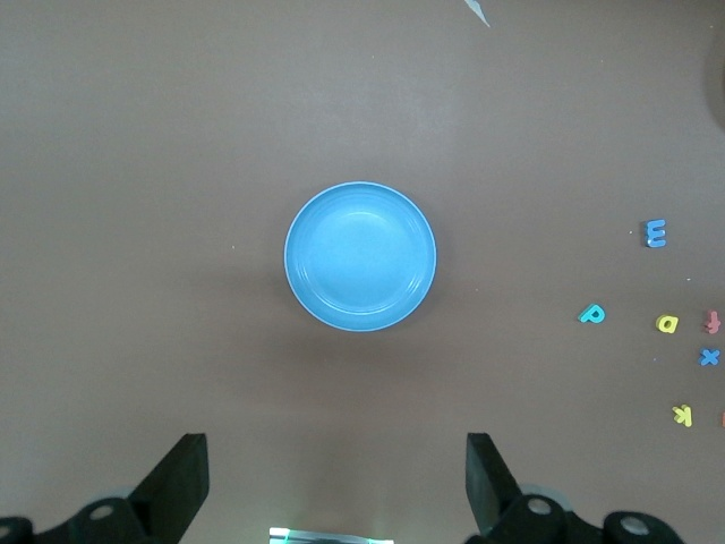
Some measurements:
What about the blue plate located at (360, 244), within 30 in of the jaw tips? yes
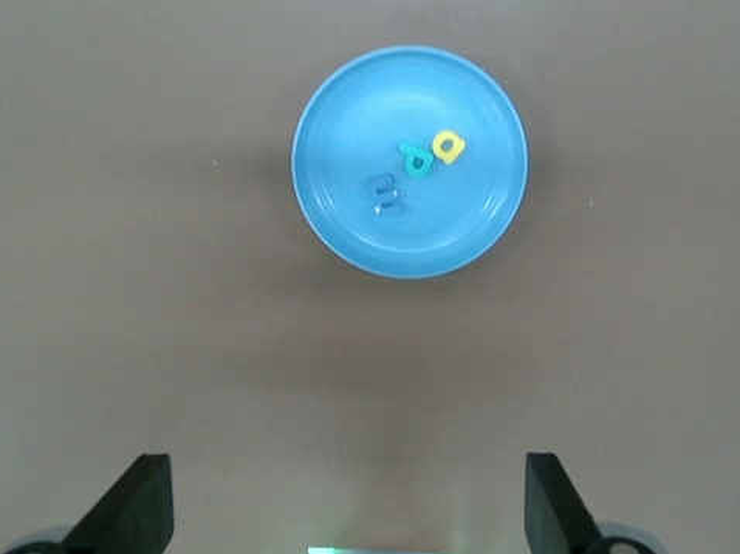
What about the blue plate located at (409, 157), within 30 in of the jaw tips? yes
